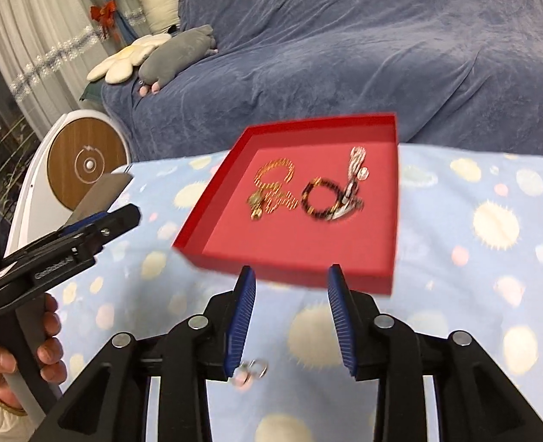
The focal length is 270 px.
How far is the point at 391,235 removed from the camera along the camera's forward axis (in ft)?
0.86

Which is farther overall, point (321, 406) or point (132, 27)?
point (132, 27)

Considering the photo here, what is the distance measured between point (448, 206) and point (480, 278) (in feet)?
0.32

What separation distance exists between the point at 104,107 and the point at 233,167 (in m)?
1.16

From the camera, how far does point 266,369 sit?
8.73 inches

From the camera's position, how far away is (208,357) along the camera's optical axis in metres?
0.07

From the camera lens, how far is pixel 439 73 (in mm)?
531

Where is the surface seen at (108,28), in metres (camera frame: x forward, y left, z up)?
(1.121, 1.095, 1.198)

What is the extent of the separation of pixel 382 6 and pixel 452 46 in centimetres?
38.2

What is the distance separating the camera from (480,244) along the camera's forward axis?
214 mm

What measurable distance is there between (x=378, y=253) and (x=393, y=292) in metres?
0.04

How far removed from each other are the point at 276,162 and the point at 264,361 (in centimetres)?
28.7

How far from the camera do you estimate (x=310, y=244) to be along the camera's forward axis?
296mm

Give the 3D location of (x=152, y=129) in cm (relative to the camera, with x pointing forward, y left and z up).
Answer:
(106.9, 55.0, 40.7)

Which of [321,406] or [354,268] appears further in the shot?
[354,268]

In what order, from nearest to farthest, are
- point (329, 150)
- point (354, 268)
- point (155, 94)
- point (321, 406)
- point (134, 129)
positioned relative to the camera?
1. point (321, 406)
2. point (354, 268)
3. point (329, 150)
4. point (155, 94)
5. point (134, 129)

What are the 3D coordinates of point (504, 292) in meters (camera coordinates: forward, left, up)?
(0.174, -0.220, -0.075)

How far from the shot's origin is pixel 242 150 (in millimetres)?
414

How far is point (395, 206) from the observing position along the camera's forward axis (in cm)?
27.9

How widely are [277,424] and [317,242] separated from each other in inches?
7.75

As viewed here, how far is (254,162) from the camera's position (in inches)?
16.93

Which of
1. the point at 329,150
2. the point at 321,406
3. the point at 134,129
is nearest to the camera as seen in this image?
the point at 321,406
